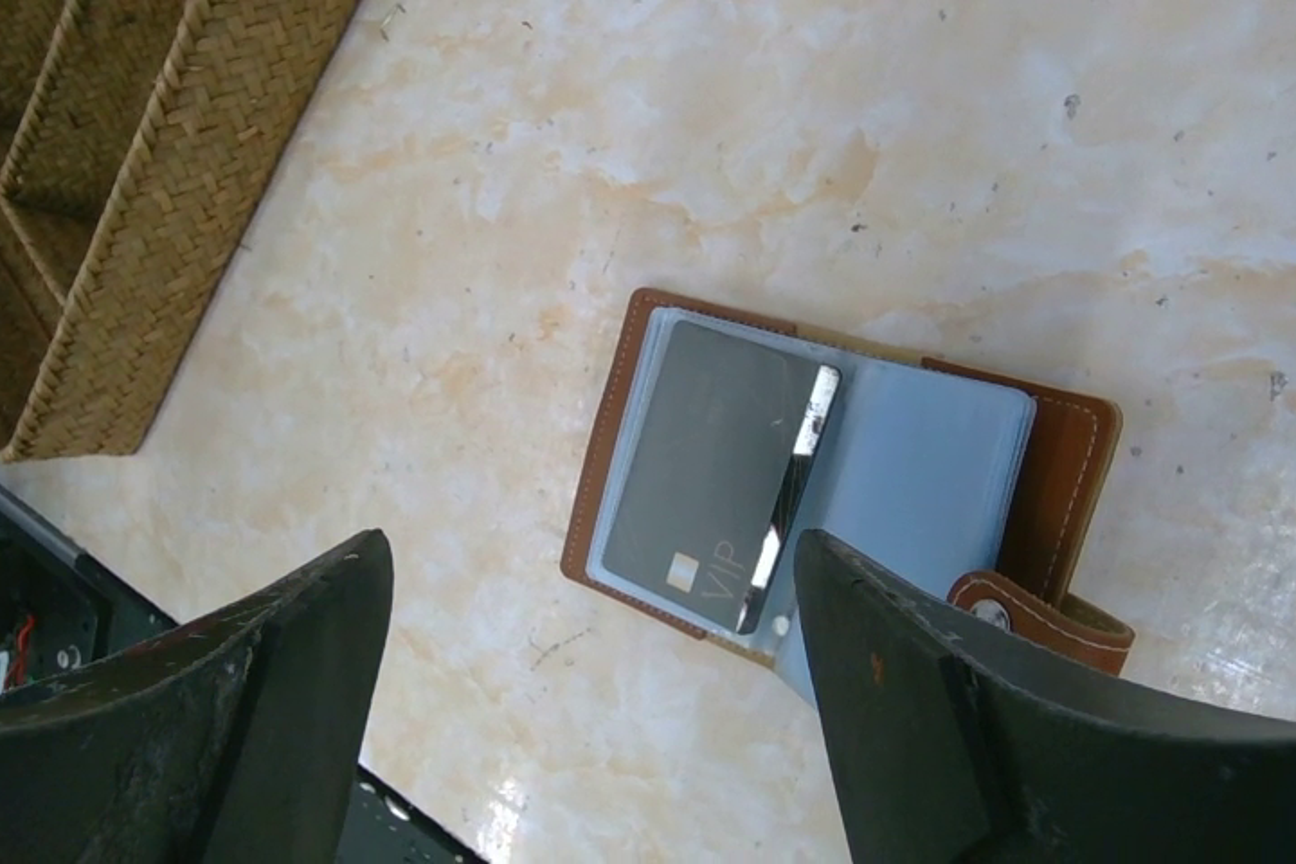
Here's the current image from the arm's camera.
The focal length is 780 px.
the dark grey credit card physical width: 53 millimeters
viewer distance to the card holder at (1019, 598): 160 millimeters
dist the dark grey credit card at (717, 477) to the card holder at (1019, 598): 97 millimeters
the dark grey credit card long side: 84 millimeters
